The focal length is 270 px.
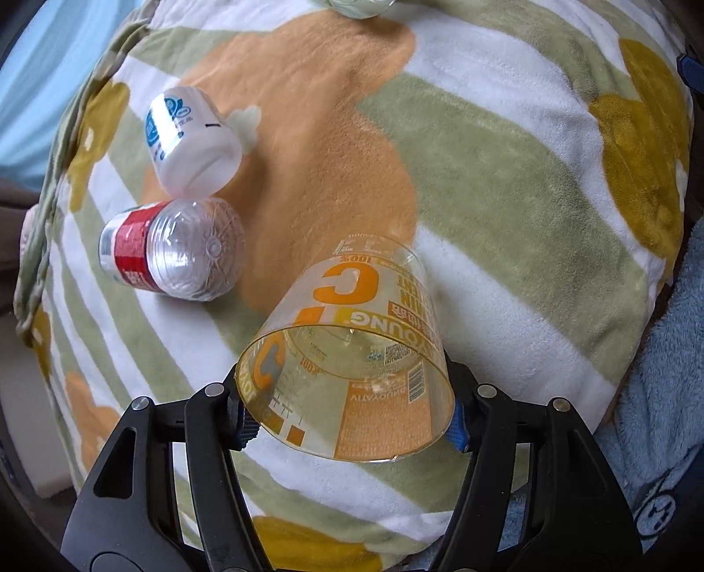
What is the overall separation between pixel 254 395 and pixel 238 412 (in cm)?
1.2

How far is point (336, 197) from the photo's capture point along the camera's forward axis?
0.170 m

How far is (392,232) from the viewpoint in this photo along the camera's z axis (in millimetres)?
159

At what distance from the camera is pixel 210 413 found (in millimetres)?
64

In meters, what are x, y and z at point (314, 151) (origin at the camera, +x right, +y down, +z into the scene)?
(-0.026, -0.086, 0.179)

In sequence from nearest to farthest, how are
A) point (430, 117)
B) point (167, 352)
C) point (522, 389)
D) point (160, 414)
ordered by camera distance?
1. point (160, 414)
2. point (522, 389)
3. point (430, 117)
4. point (167, 352)

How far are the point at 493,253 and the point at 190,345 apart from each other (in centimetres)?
23.3

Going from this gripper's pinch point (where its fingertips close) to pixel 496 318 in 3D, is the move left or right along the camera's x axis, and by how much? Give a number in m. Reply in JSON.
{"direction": "right", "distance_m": 0.081}

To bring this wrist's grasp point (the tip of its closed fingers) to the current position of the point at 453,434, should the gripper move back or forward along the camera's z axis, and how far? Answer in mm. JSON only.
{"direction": "back", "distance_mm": 60}

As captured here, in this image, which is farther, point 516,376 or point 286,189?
point 286,189

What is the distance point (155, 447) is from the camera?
5.2 centimetres

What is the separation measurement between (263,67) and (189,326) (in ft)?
0.786

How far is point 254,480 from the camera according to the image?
0.566ft

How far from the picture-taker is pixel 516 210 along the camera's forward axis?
136 mm

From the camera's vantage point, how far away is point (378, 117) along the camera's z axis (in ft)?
0.539

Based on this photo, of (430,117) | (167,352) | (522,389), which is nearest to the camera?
(522,389)

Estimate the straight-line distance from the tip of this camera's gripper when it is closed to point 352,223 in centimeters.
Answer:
7.4

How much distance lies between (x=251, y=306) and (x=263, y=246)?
43 mm

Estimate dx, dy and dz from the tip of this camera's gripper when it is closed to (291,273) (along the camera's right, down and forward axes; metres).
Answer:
(-0.039, -0.034, 0.042)

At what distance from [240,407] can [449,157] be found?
0.169 meters

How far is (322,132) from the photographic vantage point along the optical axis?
177 mm

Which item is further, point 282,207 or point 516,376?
point 282,207

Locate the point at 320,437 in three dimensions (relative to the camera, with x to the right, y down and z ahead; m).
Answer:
(-0.012, 0.063, 0.091)

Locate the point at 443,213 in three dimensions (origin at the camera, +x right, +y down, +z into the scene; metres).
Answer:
(0.054, -0.036, 0.152)

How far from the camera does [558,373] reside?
0.389ft

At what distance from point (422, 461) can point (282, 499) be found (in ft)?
0.420

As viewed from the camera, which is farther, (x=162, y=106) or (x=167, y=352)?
(x=167, y=352)
